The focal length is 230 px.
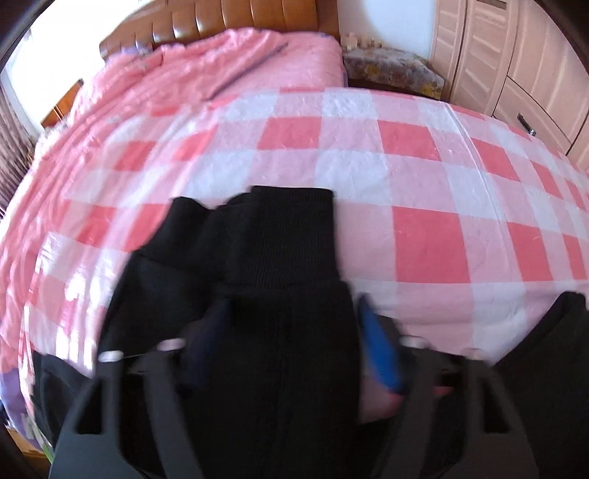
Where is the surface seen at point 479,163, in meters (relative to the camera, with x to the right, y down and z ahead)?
(0.180, -0.077, 0.156)

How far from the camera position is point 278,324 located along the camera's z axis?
0.117m

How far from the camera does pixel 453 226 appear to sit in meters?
0.133

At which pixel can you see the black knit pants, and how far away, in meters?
[279,251], 0.133 meters

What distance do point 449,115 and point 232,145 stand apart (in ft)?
0.821

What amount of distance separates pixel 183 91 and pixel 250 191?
0.556 m

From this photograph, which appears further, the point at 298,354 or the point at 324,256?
the point at 324,256

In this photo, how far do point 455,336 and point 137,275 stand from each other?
212mm

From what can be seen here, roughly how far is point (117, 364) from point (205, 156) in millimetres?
195

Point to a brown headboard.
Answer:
[235,18]

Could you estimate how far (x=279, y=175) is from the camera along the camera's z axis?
0.172 metres

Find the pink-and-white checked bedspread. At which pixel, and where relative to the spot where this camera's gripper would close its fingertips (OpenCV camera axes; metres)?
(423, 177), offset (0.103, -0.087, 0.025)

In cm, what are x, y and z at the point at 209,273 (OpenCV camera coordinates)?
(-5.1, 1.9, 13.0)

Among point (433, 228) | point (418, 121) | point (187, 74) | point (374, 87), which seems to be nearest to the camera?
point (433, 228)

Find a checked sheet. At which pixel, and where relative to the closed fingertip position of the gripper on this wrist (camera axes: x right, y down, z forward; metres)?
(405,177), offset (0.087, -0.086, 0.027)

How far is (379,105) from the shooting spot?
8.07 inches

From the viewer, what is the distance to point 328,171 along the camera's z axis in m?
0.168

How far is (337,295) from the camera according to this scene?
4.65 inches

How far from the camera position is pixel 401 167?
0.162 metres

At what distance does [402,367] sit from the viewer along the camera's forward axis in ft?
0.205
